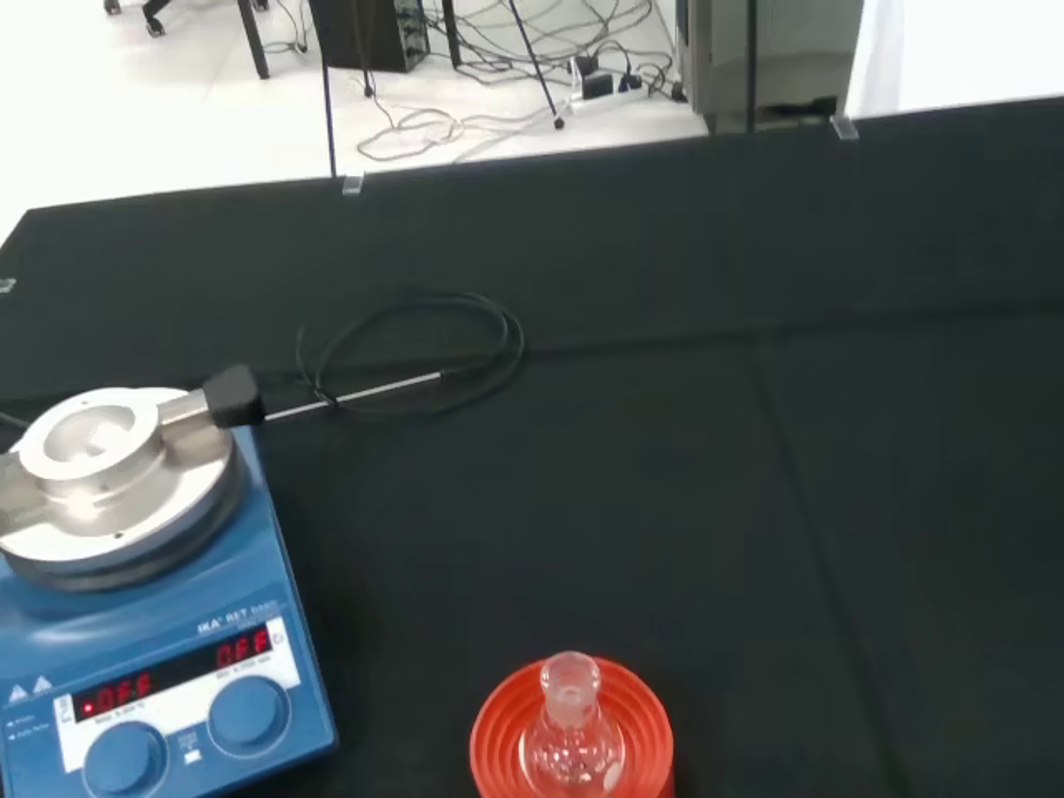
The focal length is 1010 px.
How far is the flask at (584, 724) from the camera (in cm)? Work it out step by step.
Actual size: about 4.0 cm
Endpoints: (532, 724), (617, 724)
Size in pixels = 617 - 532 = 85 px
Depth = focal length * actual size / size in pixels = 1010 * 4.0 / 85 = 47.5 cm
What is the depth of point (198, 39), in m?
3.364
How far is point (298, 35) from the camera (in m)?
3.307
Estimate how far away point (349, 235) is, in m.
0.948
